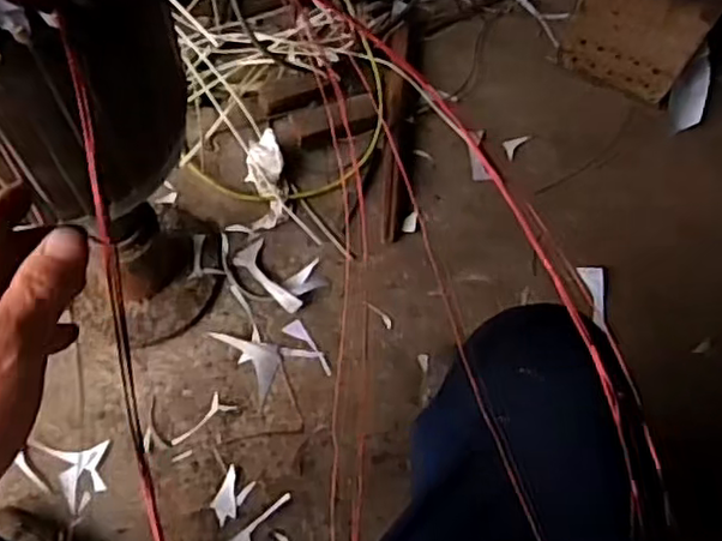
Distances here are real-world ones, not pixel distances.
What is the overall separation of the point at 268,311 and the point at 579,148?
562mm

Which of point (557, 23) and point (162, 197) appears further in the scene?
point (557, 23)

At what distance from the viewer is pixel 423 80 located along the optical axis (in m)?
1.152

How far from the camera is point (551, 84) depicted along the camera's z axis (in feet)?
3.937

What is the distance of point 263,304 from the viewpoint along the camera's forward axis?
3.317 feet

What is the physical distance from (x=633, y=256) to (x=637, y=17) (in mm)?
355

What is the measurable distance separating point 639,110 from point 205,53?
706mm

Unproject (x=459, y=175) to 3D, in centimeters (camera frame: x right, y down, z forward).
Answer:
(15.1, -14.6, 111.9)

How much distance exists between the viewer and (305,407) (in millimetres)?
959

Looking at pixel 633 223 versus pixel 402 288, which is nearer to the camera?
pixel 402 288

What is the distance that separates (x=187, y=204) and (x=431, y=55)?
0.463 m

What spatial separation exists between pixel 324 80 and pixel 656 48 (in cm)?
50.5

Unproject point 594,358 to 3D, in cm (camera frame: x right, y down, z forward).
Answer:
(13.2, 4.8, 42.9)

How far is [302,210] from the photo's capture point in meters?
1.077

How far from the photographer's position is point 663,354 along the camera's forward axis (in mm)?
1065

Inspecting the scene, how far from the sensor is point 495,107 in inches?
46.21

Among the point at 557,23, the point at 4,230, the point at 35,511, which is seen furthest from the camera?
the point at 557,23

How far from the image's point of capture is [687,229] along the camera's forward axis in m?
1.070

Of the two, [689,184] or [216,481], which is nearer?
[216,481]

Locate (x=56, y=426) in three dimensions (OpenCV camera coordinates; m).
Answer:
(-0.365, 0.182, 0.943)

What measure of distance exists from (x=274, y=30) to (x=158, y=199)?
0.337 m

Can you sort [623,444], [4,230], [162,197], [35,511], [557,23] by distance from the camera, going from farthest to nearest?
[557,23] → [162,197] → [35,511] → [623,444] → [4,230]

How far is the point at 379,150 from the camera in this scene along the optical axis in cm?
109.1
